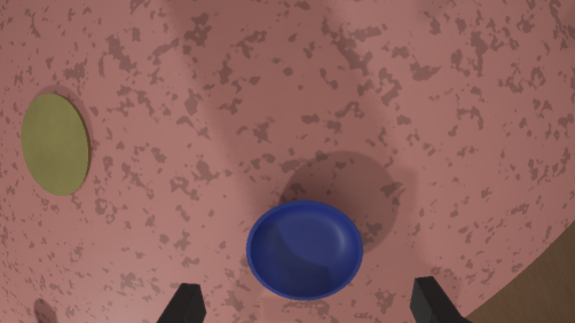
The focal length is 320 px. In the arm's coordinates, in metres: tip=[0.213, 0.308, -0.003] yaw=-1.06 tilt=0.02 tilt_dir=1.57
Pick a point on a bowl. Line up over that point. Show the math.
Bowl: at (304, 250)
Going straight down, the gripper lands at: (308, 226)
Gap right in the picture: about -0.004 m
Gap up in the picture: about -0.019 m
Picture right, in the arm's axes = (cos(yaw), sin(yaw)) = (cos(-1.06), sin(-1.06)) = (0.489, -0.872)
Picture up, in the arm's axes = (-sin(yaw), cos(yaw)) = (0.872, 0.489)
Move = gap right * picture right + gap up * picture up = -0.004 * (0.489, -0.872) + (-0.019) * (0.872, 0.489) = (-0.019, -0.006) m
Goal = tip + move = (0.213, 0.308) + (-0.019, -0.006) = (0.194, 0.302) m
Distance to move = sqrt((-0.019)^2 + (-0.006)^2) = 0.01992 m
Already lined up (within 0.02 m)? 0.01992 < 0.02, so yes
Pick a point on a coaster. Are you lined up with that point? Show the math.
Coaster: at (56, 144)
Going straight down, the gripper lands at: (308, 226)
Gap right in the picture: about -0.202 m
Gap up in the picture: about 0.066 m
Picture right, in the arm's axes = (cos(yaw), sin(yaw)) = (cos(-1.06), sin(-1.06)) = (0.489, -0.872)
Picture up, in the arm's axes = (-sin(yaw), cos(yaw)) = (0.872, 0.489)
Move = gap right * picture right + gap up * picture up = -0.202 * (0.489, -0.872) + 0.066 * (0.872, 0.489) = (-0.041, 0.208) m
Goal = tip + move = (0.213, 0.308) + (-0.041, 0.208) = (0.172, 0.516) m
Distance to move = sqrt((-0.041)^2 + 0.208^2) = 0.212 m
Lined up (within 0.02 m)? 0.212 >= 0.02, so no
